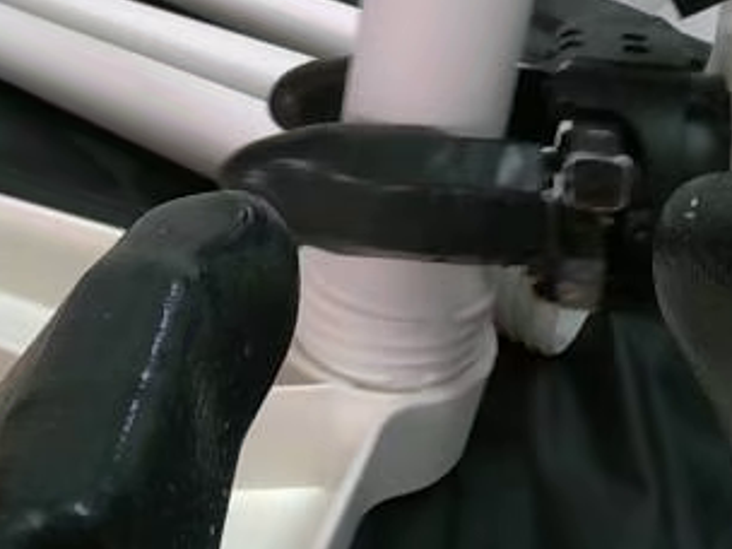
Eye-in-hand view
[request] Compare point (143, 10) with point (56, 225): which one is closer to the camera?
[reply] Point (56, 225)
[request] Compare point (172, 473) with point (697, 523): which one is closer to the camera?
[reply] Point (172, 473)
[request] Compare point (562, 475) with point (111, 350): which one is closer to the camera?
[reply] Point (111, 350)
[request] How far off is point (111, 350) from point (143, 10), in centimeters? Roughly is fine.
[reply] 41 cm
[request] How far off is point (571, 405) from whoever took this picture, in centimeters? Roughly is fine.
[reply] 32 cm
